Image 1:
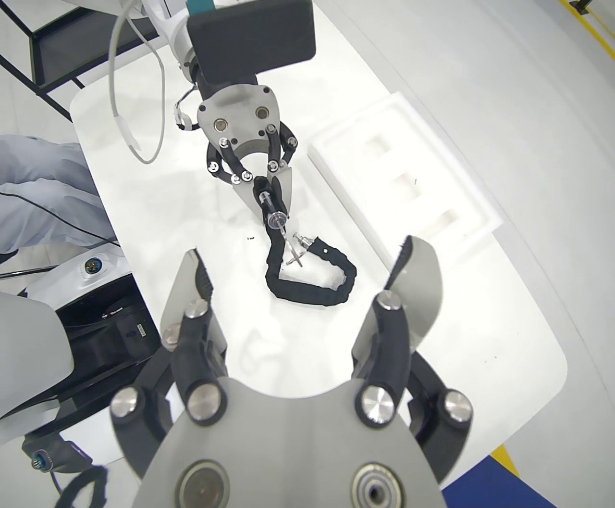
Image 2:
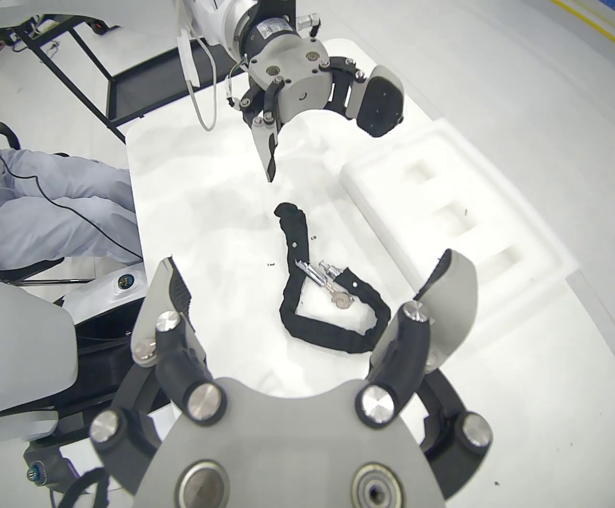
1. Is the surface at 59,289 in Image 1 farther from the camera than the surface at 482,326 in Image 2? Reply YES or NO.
YES
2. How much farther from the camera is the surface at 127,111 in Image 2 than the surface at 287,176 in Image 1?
0.595 meters
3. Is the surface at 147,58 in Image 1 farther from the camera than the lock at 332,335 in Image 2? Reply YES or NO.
YES
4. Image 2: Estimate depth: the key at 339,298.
0.341 meters
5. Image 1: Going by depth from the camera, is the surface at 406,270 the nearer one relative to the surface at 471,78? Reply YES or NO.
YES
